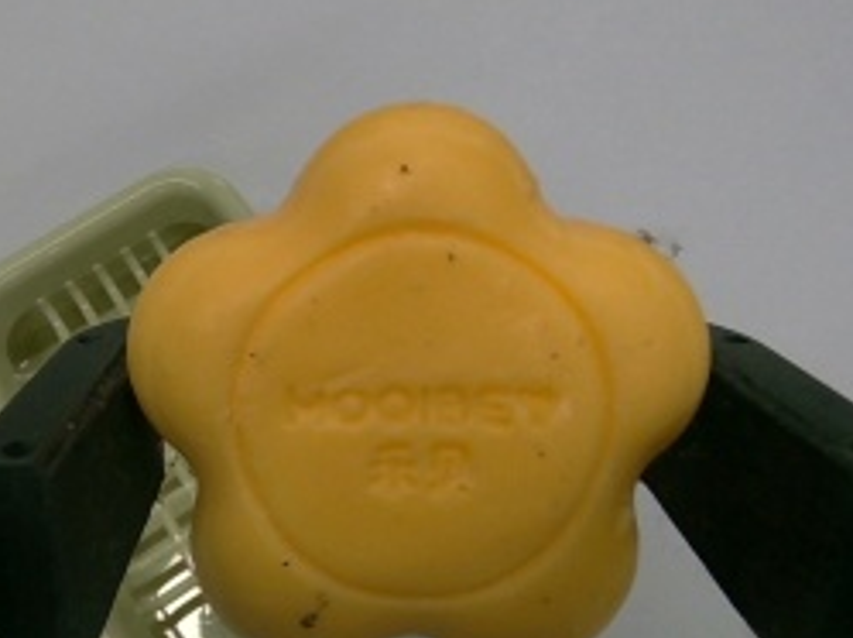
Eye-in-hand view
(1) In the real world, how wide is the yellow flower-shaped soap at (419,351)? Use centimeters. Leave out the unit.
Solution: 5.5
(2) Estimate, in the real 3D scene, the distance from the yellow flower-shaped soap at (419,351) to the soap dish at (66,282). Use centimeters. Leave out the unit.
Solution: 15.5
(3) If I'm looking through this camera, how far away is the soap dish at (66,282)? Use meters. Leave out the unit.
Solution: 0.202
